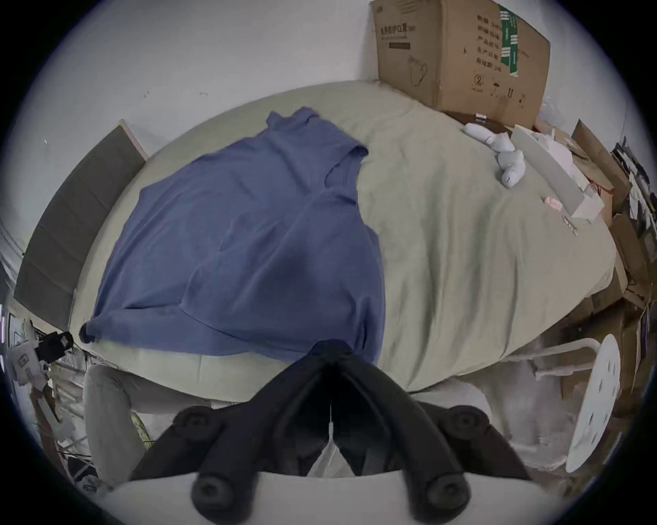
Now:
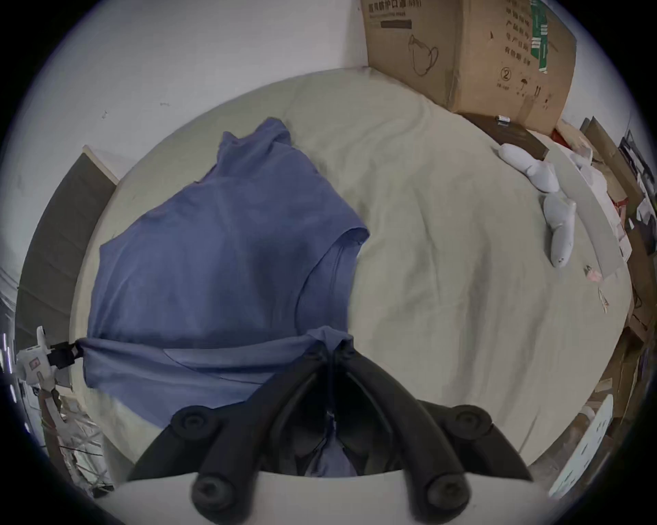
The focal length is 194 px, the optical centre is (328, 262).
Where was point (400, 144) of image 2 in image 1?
[392, 123]
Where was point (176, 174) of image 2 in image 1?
[224, 139]
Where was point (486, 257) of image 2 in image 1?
[443, 169]
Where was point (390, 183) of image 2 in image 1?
[382, 138]
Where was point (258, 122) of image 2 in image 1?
[293, 110]
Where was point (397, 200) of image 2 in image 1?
[385, 144]
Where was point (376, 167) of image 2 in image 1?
[374, 131]
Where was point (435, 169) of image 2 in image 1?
[412, 134]
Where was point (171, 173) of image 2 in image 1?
[219, 139]
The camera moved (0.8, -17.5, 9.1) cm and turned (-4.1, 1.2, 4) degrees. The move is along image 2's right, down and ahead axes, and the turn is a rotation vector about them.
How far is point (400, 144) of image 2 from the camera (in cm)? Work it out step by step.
Match in image 1: (392, 123)
Lens distortion: too large to triangulate
Depth ≈ 23.7 cm
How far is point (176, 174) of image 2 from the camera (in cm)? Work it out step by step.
Match in image 1: (224, 139)
Lens distortion: too large to triangulate
Depth ≈ 33.2 cm
